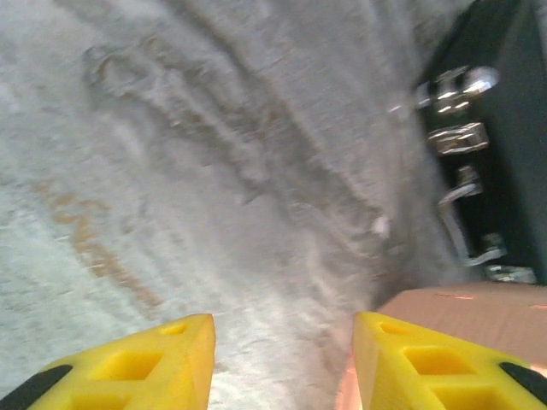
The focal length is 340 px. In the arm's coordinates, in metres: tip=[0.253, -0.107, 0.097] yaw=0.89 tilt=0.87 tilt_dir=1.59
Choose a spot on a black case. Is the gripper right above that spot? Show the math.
Black case: pixel (481, 90)
Spot straight below the gripper: (161, 290)
Error right in the picture: about 0.224 m
Error up in the picture: about 0.135 m
Picture right, in the arm's axes = (cos(yaw), sin(yaw)) = (cos(0.89), sin(0.89)) = (0.629, 0.777)
Picture up, in the arm's axes = (-sin(yaw), cos(yaw)) = (-0.777, 0.629)
Move = error right * picture right + error up * picture up = 0.224 * (0.629, 0.777) + 0.135 * (-0.777, 0.629) = (0.036, 0.259) m
New position = tip + move = (0.253, -0.107) + (0.036, 0.259) = (0.289, 0.152) m
Distance to move = sqrt(0.036^2 + 0.259^2) = 0.261 m
Lined up (within 0.02 m)? 0.261 >= 0.02, so no
